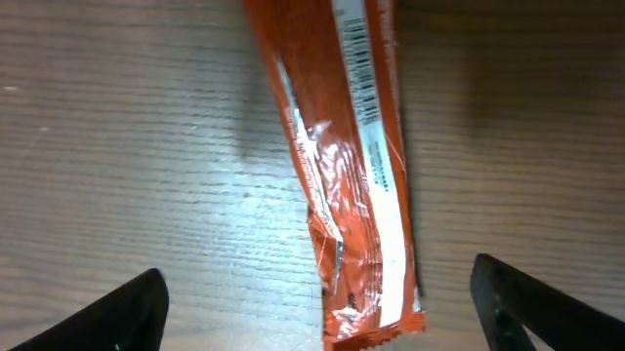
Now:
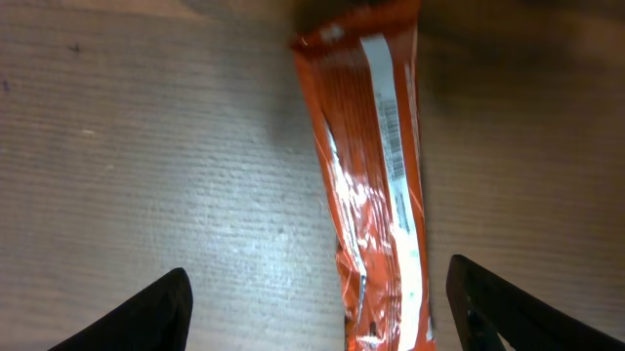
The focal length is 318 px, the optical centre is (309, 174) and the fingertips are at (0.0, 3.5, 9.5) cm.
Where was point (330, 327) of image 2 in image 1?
[312, 297]
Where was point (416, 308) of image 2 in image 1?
[399, 277]
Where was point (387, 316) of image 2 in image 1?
[367, 286]
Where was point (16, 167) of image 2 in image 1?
out of view
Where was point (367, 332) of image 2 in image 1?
[345, 305]
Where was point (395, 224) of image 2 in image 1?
[370, 179]
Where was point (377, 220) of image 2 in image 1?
[348, 176]
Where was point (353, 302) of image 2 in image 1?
[329, 272]
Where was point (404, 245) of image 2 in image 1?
[382, 204]
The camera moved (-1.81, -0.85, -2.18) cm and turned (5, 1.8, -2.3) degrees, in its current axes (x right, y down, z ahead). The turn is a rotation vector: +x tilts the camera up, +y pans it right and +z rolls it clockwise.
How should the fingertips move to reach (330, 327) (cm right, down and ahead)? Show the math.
Same point in image 1: (312, 297)
Lens distortion: small
Corrected for the turn = (312, 297) rotated by (-5, -1.8, 2.3) degrees = (296, 330)
Shift in x = 296 − 330 = -34 px
Pixels from centre = 296 − 309 = -13 px
Depth = (focal length × move right − pixels from centre × move ahead) ÷ shift = (318 × (-1.81) − (-13) × (-2.18)) ÷ (-34) = (-575.58 − 28.34) ÷ (-34) = -603.92 ÷ (-34) = 17.8 cm
Right of the camera = (x − centre x) × depth ÷ focal length = (330 − 309) × 17.8 ÷ 318 = 1.2 cm
Down from the camera = (y − centre y) × depth ÷ focal length = (327 − 174) × 17.8 ÷ 318 = 8.6 cm
Offset = (right, down, depth) − fingertips = (1.2, 8.6, 17.8) − (0.0, 3.5, 9.5) = (1.2, 5.1, 8.3) cm
Is that point where the fingertips would close? no
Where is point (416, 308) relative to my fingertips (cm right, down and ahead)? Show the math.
Same point in image 1: (399, 277)
Lens distortion: small
Corrected for the turn = (399, 277) rotated by (-5, -1.8, 2.3) degrees = (386, 311)
Shift in x = 386 − 416 = -30 px
Pixels from centre = 386 − 309 = 77 px
Depth = (focal length × move right − pixels from centre × move ahead) ÷ shift = (318 × (-1.81) − 77 × (-2.18)) ÷ (-30) = (-575.58 − (-167.86)) ÷ (-30) = -407.72 ÷ (-30) = 13.6 cm
Right of the camera = (x − centre x) × depth ÷ focal length = (416 − 309) × 13.6 ÷ 318 = 4.6 cm
Down from the camera = (y − centre y) × depth ÷ focal length = (308 − 174) × 13.6 ÷ 318 = 5.7 cm
Offset = (right, down, depth) − fingertips = (4.6, 5.7, 13.6) − (0.0, 3.5, 9.5) = (4.6, 2.2, 4.1) cm
Is that point where the fingertips would close? no
